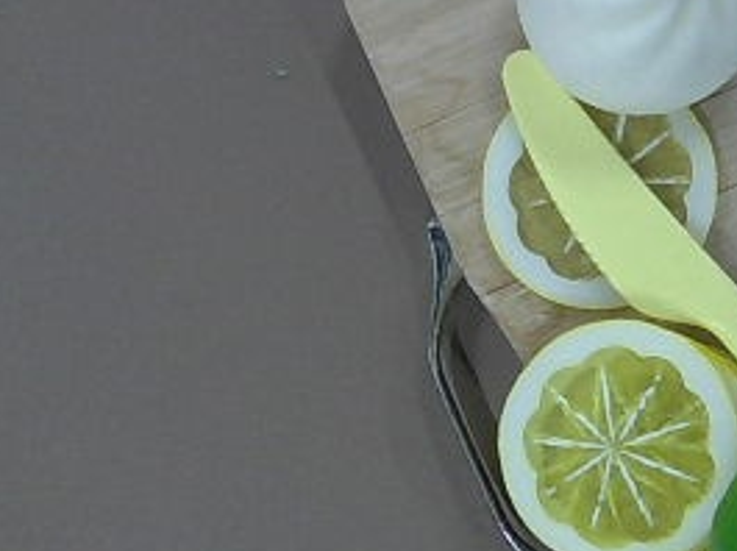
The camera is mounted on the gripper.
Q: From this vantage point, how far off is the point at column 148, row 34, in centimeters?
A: 35.4 centimeters
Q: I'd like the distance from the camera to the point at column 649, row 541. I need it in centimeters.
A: 29.9 centimeters
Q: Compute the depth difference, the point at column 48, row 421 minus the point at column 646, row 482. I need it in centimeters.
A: 5.6 centimeters
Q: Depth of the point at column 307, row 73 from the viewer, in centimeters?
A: 34.7 centimeters
